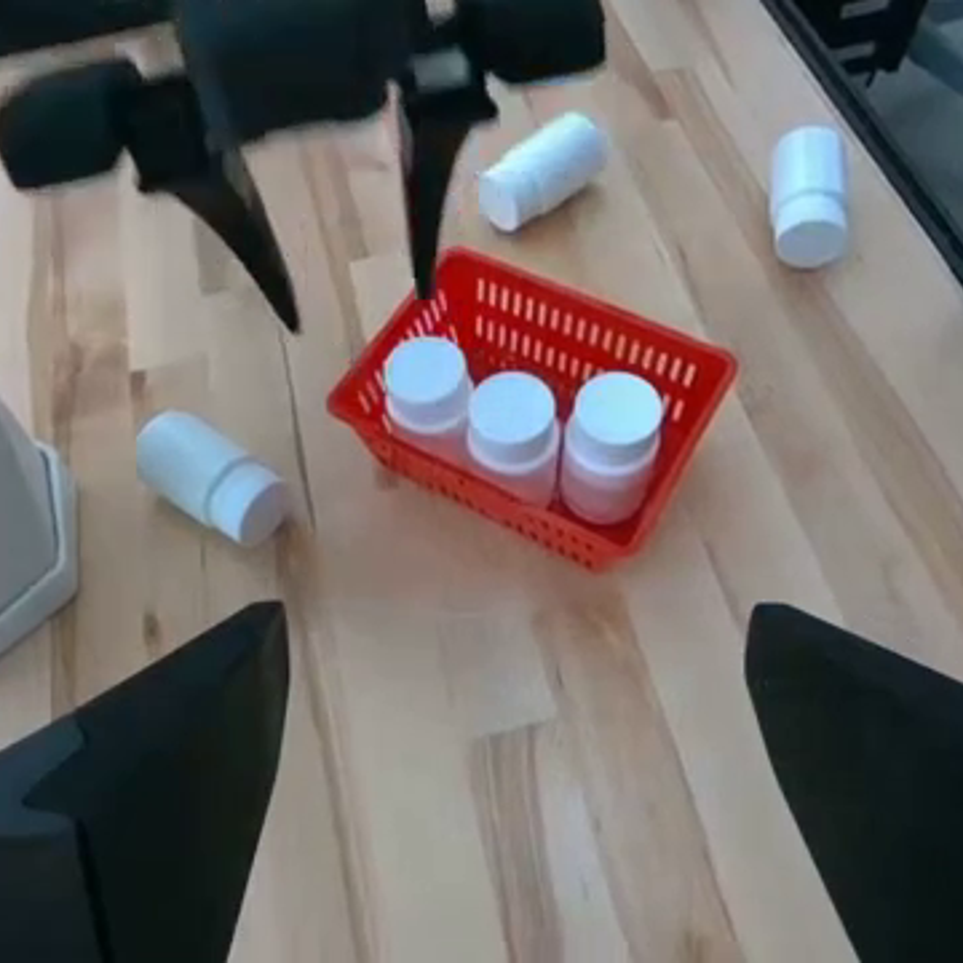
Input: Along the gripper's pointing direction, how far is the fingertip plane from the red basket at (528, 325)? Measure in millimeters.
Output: 343 mm
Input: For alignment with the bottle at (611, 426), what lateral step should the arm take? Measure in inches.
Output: Right: 2.2 in
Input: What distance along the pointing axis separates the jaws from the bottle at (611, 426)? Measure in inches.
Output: 9.5 in
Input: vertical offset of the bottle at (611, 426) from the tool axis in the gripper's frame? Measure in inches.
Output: Down: 1.6 in
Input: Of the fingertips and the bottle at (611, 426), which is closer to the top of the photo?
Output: The bottle at (611, 426)
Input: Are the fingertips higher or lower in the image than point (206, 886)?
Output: Higher
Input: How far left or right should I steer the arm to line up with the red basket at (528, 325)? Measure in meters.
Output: Right: 0.031 m
